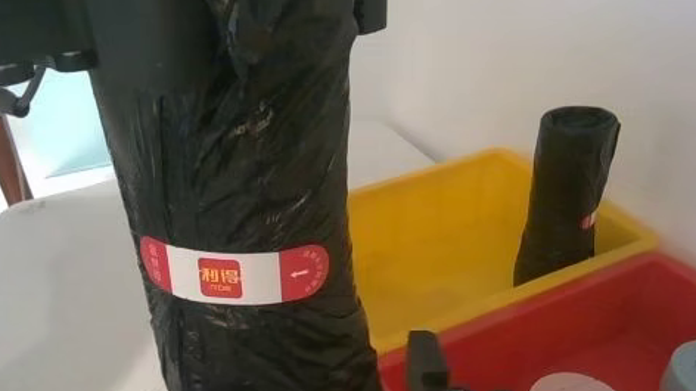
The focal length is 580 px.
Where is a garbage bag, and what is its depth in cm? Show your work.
Pixel: (578, 137)
Edges: (531, 191), (598, 204)
Apparent size = sqrt((598 - 531)**2 + (204 - 191)**2) = 68 px
Actual size ~ 4.3 cm
Depth = focal length * actual size / apparent size = 580 * 4.3 / 68 = 36.7 cm
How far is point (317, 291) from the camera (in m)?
0.11
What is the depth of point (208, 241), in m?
0.10
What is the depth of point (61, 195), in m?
0.68
